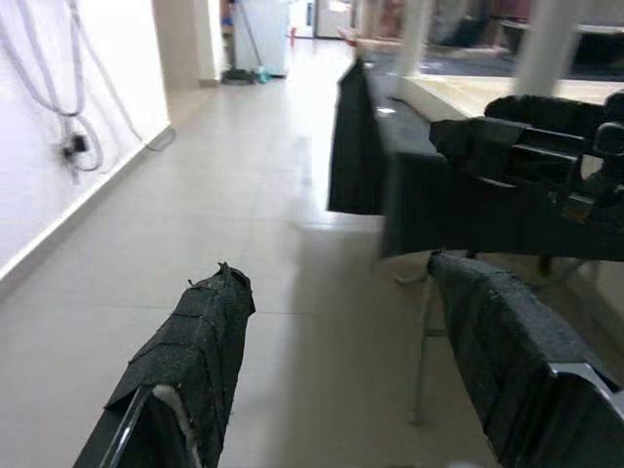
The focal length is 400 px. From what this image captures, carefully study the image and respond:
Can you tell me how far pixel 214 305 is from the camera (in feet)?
0.268

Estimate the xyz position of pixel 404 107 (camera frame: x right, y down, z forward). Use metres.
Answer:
(0.139, -0.208, 0.651)

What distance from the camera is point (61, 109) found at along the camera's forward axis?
1.341 m

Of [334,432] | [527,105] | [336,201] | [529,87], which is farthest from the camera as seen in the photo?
[336,201]

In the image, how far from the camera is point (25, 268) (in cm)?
121.6

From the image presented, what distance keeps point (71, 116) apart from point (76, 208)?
33.0cm

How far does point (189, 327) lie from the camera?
0.243 feet

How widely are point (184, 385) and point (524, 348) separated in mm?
56

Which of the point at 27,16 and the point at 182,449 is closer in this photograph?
the point at 182,449

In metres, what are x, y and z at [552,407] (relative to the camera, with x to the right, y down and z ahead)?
(0.037, 0.027, 0.063)

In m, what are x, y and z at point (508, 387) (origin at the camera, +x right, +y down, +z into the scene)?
(0.033, 0.027, 0.070)

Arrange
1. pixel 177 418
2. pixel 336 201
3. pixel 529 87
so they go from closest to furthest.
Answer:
1. pixel 177 418
2. pixel 529 87
3. pixel 336 201

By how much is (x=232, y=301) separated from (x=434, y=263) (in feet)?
0.184

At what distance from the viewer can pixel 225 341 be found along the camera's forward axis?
0.081m

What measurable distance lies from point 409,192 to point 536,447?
1.245ft

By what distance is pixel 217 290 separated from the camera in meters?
0.089

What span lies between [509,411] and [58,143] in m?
1.608

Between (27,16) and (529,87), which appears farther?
(27,16)

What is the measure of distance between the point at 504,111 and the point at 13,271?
1.385 m

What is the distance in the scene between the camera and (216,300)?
84mm

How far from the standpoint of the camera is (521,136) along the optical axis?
0.218 metres

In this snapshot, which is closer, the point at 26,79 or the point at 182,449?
the point at 182,449

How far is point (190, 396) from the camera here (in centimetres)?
6.5
